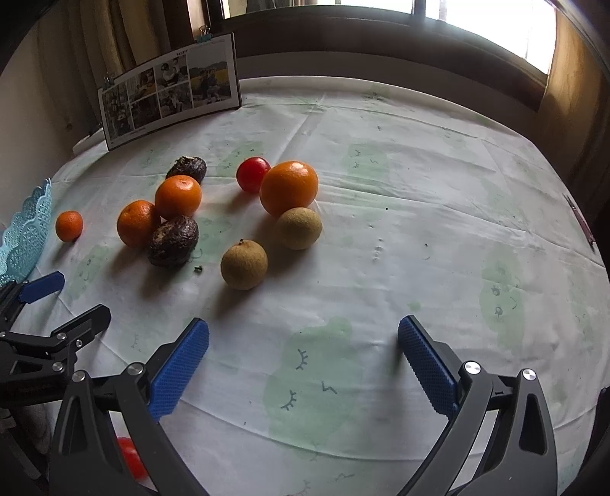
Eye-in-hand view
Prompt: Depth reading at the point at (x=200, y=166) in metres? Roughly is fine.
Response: about 0.19 m

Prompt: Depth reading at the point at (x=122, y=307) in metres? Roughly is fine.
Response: about 0.13 m

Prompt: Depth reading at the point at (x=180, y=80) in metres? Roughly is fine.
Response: about 0.27 m

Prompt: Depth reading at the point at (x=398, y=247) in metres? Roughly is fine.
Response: about 0.14 m

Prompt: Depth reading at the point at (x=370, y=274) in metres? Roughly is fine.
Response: about 0.13 m

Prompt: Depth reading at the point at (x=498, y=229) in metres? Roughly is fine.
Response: about 0.15 m

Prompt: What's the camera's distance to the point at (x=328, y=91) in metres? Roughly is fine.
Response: about 0.33 m

